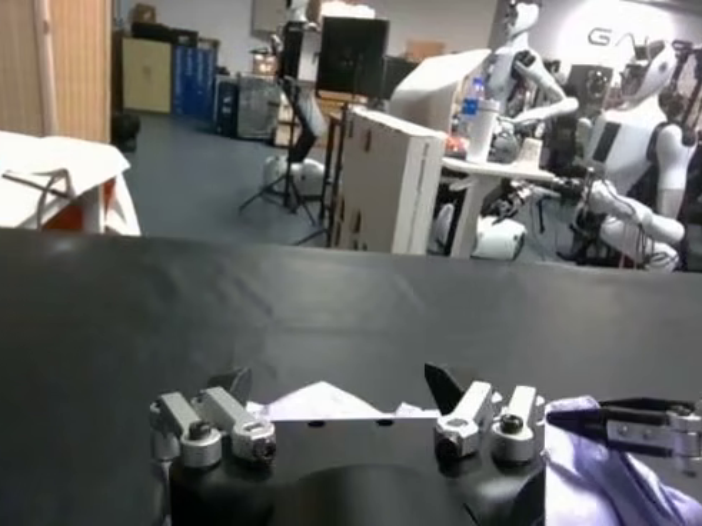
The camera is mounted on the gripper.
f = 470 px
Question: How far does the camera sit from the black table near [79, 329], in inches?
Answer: 14.9 in

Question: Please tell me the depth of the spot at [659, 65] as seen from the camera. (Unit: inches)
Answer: 69.6 in

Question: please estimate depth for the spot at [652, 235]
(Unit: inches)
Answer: 69.8 in

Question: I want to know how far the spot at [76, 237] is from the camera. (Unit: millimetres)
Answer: 537 mm

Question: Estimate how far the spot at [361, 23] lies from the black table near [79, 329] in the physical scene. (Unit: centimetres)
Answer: 199.9 cm

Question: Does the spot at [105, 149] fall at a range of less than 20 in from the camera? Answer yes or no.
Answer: no

